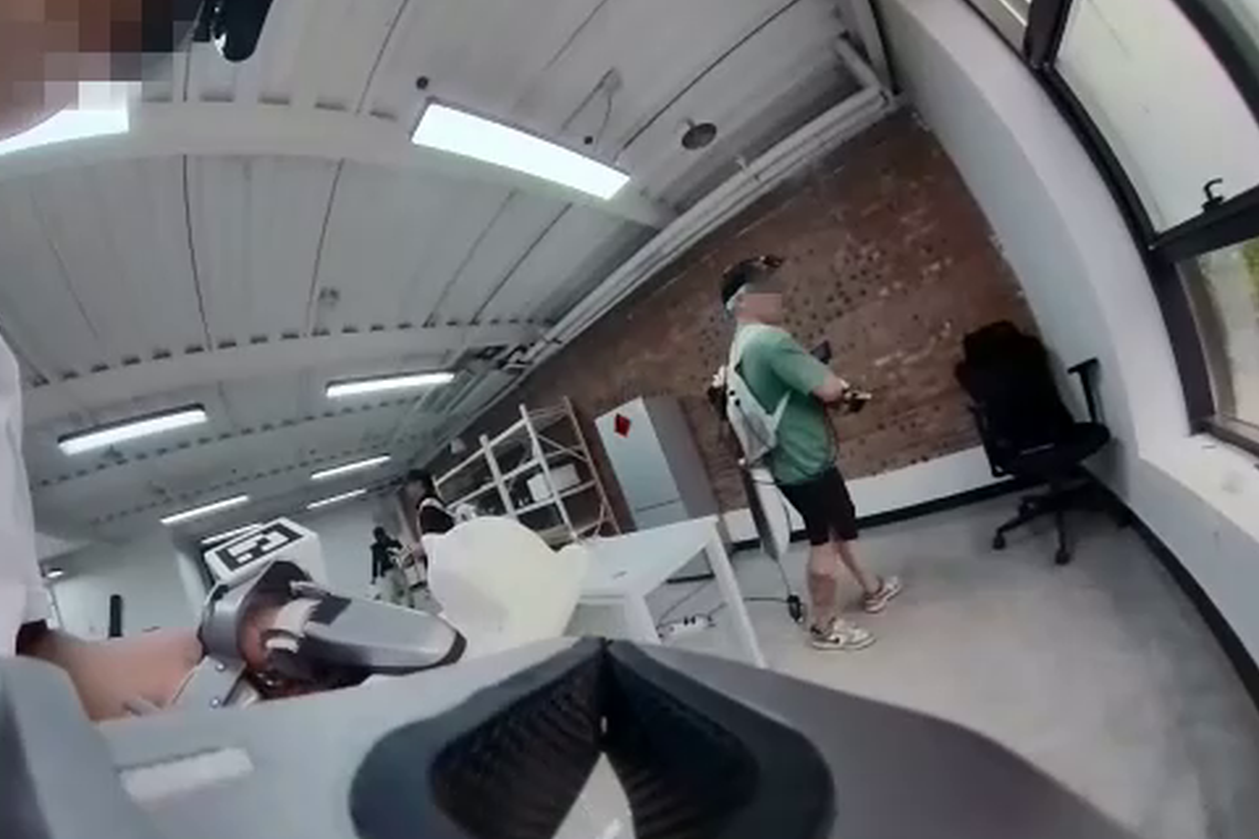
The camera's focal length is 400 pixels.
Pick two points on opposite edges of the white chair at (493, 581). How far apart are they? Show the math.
True size ≈ 8.6 cm
Opposite edges: (431, 594), (585, 564)
Apparent size = √((585 − 431)² + (594 − 564)²) = 157 px
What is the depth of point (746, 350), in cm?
144.7
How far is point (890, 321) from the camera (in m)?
2.129
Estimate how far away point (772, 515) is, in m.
1.532
